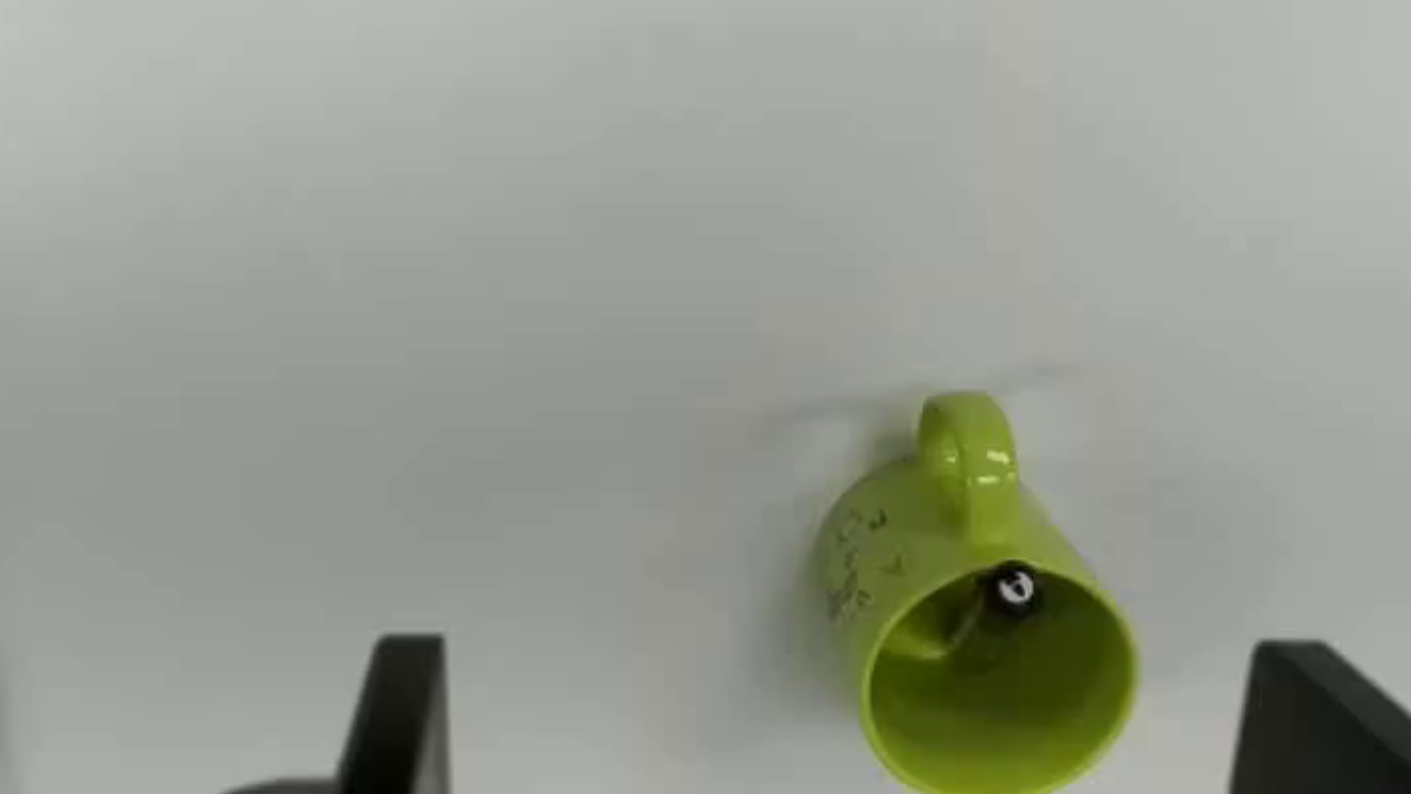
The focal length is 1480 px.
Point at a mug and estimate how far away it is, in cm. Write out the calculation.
Location: (965, 708)
Edges: (874, 472), (1059, 787)
Apparent size = sqrt((1059 - 874)**2 + (787 - 472)**2) = 365 px
Actual size ~ 12.1 cm
Distance from the camera = focal length * actual size / apparent size = 1480 * 12.1 / 365 = 49.1 cm
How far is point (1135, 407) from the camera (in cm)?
51.4
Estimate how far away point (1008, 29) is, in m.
0.461
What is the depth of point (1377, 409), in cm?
51.4
